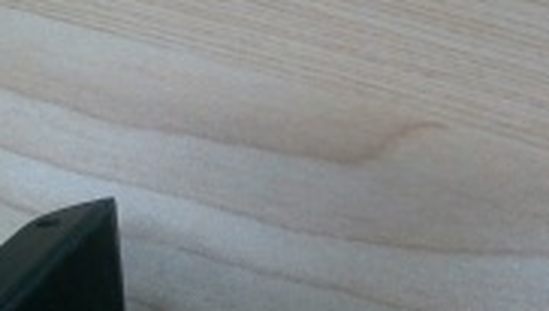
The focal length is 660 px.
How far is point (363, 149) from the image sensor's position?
0.383 ft

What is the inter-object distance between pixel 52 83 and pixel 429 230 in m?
0.076

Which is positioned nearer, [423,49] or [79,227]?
[79,227]

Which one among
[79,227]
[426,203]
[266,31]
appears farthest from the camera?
[266,31]

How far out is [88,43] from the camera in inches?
5.28

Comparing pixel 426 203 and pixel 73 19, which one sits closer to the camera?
pixel 426 203

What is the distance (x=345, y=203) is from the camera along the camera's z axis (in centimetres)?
11.1

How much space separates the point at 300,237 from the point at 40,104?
56 millimetres

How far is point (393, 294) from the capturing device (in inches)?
4.03

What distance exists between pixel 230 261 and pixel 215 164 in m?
0.019

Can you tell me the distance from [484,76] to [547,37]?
1.7 cm

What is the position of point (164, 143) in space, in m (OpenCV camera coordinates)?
(-0.020, -0.002, 0.120)

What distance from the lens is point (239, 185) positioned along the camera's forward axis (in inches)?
4.51

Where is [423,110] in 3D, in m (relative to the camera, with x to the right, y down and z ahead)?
(0.028, -0.008, 0.121)

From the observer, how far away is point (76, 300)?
7.8cm

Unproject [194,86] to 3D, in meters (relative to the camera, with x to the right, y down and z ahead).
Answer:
(-0.015, -0.013, 0.127)

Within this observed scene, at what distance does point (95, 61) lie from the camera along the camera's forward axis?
0.431 ft

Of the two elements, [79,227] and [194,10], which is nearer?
[79,227]

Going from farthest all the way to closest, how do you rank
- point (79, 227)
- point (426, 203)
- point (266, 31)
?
point (266, 31)
point (426, 203)
point (79, 227)

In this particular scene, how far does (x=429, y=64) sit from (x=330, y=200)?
0.116 feet

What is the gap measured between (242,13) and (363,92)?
3.1 centimetres

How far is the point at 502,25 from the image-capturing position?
5.13 inches

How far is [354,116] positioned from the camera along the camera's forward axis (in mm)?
121
